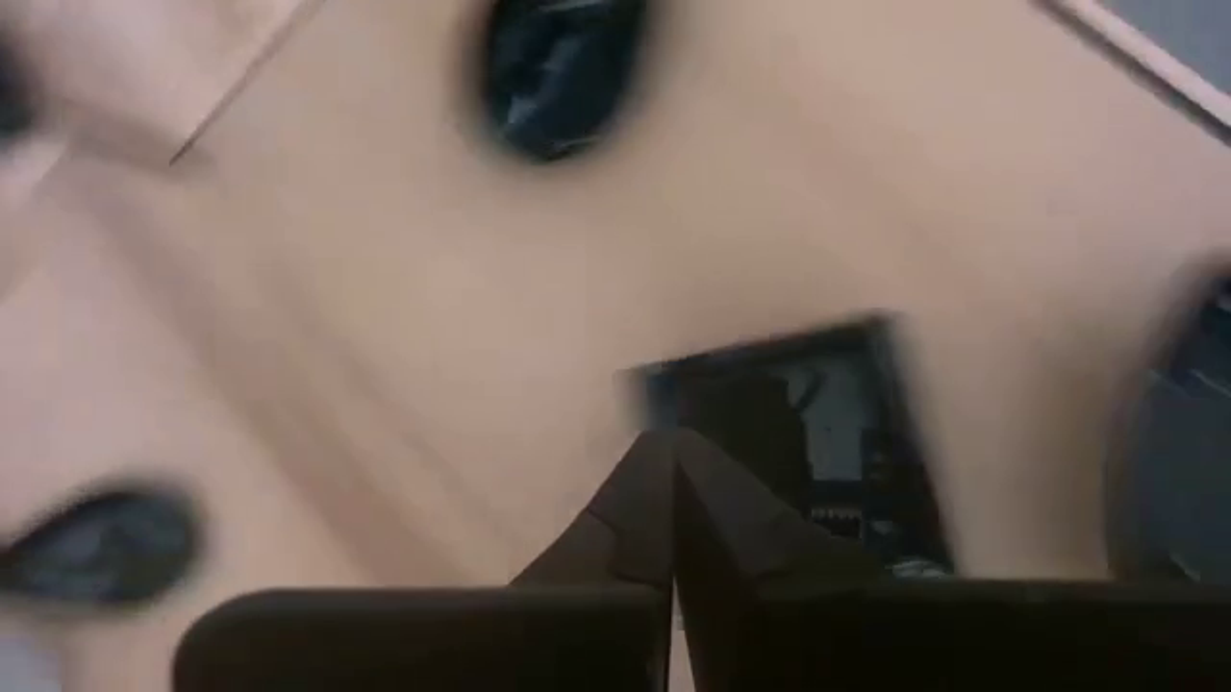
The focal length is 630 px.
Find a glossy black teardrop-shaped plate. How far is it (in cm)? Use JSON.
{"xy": [562, 45], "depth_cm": 16.4}
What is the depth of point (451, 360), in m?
0.181
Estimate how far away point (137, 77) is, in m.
0.262
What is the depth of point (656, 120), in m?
0.172
